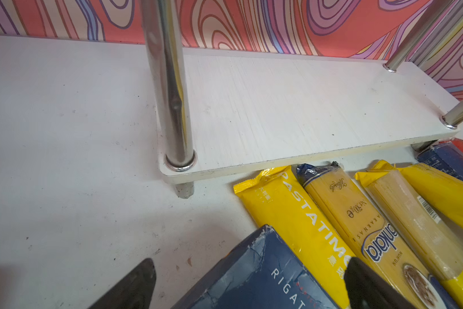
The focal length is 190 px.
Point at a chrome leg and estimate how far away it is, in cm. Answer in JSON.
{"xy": [169, 83], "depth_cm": 12.0}
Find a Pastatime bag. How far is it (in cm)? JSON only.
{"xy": [284, 207], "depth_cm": 22.8}
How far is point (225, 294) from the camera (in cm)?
13.4
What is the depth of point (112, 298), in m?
0.071
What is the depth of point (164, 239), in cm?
20.9
